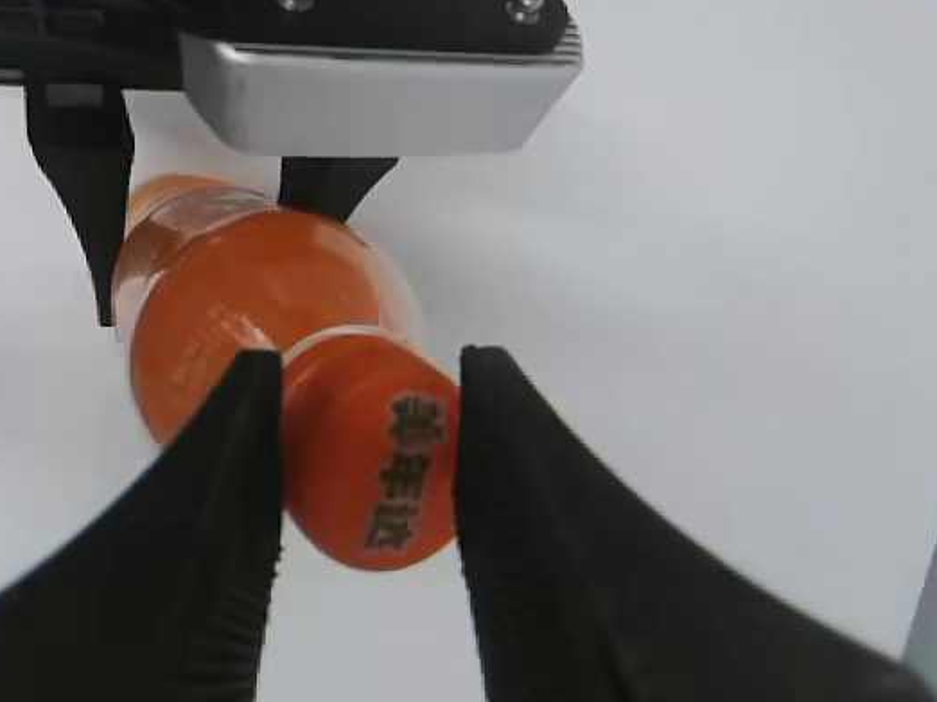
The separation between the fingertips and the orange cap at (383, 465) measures 1 centimeter.
